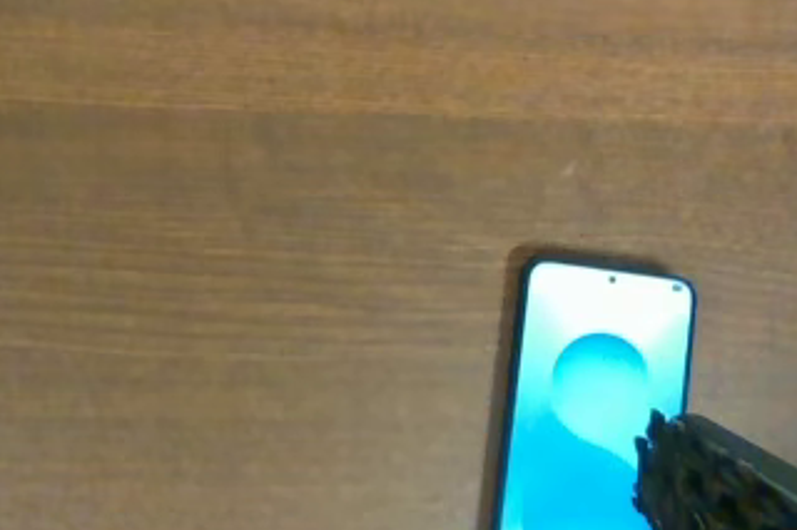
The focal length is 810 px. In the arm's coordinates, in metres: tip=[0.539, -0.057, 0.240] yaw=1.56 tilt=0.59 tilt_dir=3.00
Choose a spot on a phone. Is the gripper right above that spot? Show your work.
Phone: pixel (601, 352)
Spot straight below the gripper: (230, 322)
Gap right in the picture ≈ 0.158 m
Gap up in the picture ≈ -0.012 m
Picture right, in the arm's axes = (cos(yaw), sin(yaw)) = (cos(1.56), sin(1.56)) = (0.011, 1.000)
Picture up, in the arm's axes = (-sin(yaw), cos(yaw)) = (-1.000, 0.011)
Move = gap right × picture right + gap up × picture up = 0.158 × (0.011, 1.000) + (-0.012) × (-1.000, 0.011) = (0.014, 0.158) m
Target = tip + move = (0.539, -0.057) + (0.014, 0.158) = (0.553, 0.101) m
Length of the move = √(0.014² + 0.158²) = 0.159 m
Lined up (within 0.02 m)? 0.159 ≥ 0.02, so no
